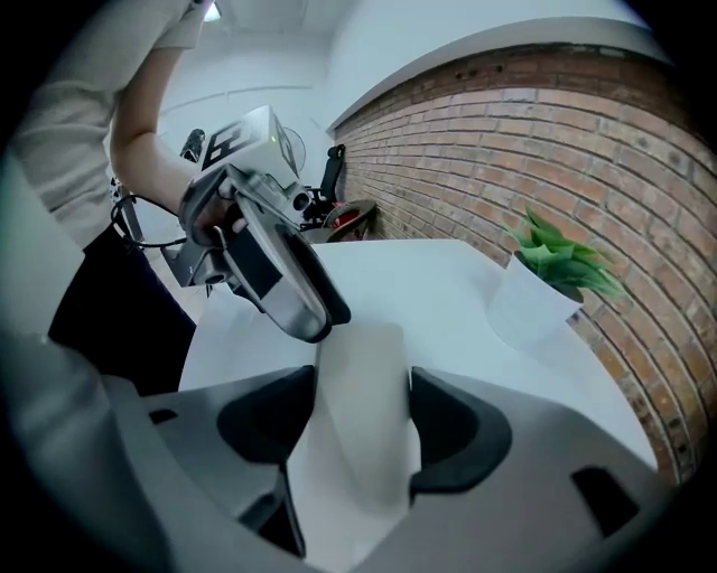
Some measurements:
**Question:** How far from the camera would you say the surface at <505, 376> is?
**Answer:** 14 centimeters

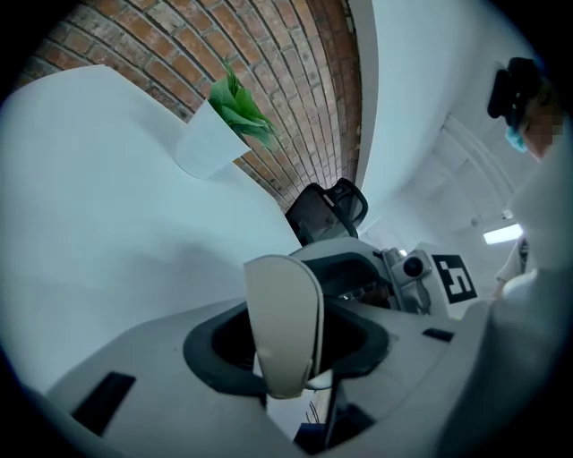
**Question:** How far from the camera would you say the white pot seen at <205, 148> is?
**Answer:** 16 centimeters

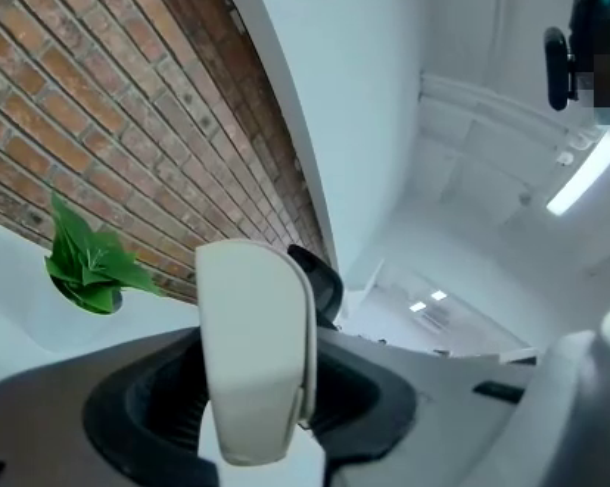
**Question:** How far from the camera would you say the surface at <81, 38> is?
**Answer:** 18 centimeters

